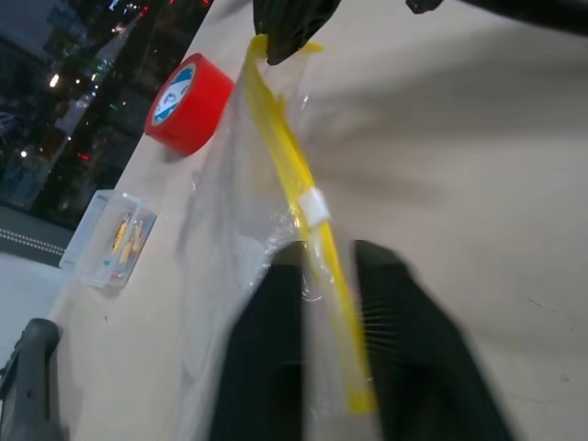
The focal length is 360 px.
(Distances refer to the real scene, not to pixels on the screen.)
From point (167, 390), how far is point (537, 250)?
244 mm

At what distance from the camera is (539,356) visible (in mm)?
116

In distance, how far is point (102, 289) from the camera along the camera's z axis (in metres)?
0.423

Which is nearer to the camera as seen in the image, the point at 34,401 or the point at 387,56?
the point at 387,56

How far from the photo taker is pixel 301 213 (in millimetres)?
119

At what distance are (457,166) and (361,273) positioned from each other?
0.347 feet

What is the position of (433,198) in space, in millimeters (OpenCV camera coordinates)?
(63, -12, 165)

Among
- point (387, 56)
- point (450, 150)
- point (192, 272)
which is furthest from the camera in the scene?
point (192, 272)

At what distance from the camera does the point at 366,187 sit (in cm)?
19.5

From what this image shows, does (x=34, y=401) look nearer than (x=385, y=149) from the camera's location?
No

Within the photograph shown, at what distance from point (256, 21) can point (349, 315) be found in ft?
0.429

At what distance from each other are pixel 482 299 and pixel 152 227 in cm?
34.5

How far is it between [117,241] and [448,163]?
1.249 feet

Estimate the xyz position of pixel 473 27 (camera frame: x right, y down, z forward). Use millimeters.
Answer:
(94, -105, 188)

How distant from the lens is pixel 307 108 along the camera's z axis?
0.882ft

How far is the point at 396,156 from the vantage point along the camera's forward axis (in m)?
0.190

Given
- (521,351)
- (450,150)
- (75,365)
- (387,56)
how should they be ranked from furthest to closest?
(75,365) > (387,56) > (450,150) > (521,351)

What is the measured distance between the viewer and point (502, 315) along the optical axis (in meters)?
0.128

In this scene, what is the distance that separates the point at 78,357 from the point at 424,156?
411mm

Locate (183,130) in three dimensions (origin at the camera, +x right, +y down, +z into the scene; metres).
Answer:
(-0.120, -0.101, 0.385)

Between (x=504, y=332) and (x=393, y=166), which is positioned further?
(x=393, y=166)

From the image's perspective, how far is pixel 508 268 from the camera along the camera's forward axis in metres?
0.132

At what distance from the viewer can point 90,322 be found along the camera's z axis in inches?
16.04
